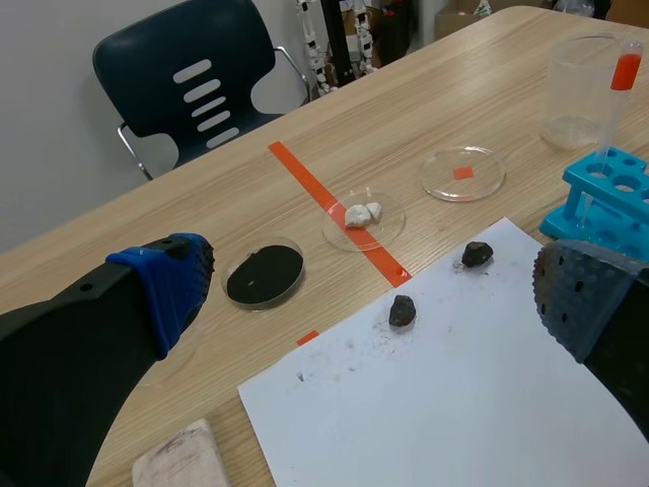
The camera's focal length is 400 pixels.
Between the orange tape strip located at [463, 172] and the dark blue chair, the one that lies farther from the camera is the dark blue chair.
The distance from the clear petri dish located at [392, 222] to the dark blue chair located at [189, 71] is 93.0 cm.
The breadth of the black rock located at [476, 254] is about 2.6 cm.
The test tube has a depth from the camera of 26.7 cm.
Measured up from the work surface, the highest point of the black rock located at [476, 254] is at 1.9 cm.
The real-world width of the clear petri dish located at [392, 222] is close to 9.1 cm.
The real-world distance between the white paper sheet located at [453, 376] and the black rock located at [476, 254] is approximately 11.5 cm.
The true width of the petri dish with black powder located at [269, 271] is 9.2 cm.
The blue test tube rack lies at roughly 35.0 cm from the camera.
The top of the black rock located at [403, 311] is 1.8 cm above the work surface.
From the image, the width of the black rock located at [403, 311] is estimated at 2.1 cm.
